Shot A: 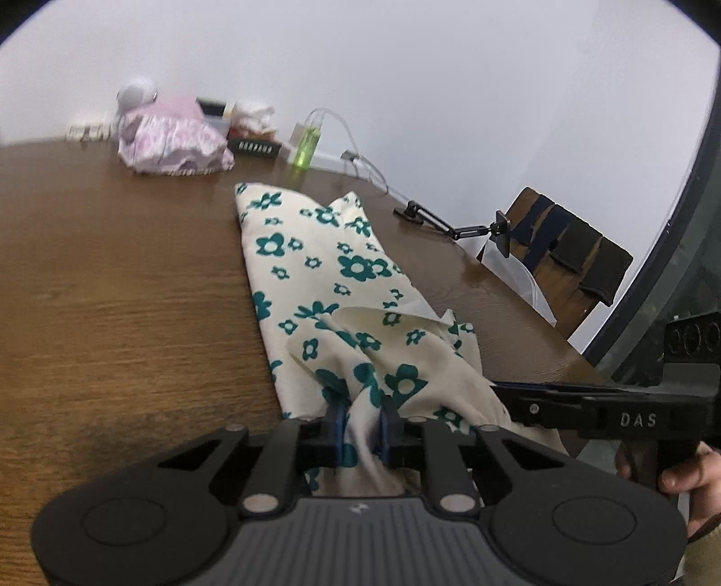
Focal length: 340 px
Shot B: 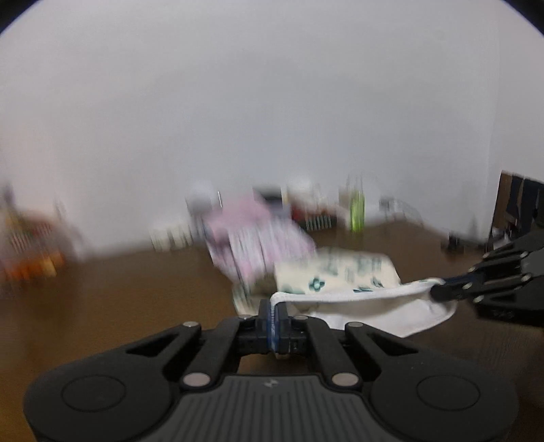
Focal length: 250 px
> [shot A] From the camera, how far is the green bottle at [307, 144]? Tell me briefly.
Around 0.588 metres.
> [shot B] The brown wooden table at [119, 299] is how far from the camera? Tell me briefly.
It's roughly 0.374 metres from the lens.
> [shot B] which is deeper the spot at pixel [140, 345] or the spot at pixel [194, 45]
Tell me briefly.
My answer is the spot at pixel [194, 45].
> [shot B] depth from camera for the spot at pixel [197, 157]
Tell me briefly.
Roughly 0.565 metres.
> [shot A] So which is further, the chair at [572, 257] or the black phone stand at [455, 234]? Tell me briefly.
The chair lies farther out.
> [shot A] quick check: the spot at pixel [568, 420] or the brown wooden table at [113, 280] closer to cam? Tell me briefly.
The spot at pixel [568, 420], it seems.
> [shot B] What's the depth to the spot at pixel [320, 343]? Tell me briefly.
Looks like 0.081 metres.
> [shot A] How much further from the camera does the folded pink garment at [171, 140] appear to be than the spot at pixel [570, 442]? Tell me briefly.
Approximately 0.098 metres.
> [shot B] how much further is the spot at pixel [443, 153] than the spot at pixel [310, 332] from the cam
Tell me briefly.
Approximately 0.674 metres.
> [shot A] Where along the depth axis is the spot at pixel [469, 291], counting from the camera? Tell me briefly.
Somewhere near 0.413 metres.
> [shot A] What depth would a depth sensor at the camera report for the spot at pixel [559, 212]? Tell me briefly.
Looks like 0.794 metres.
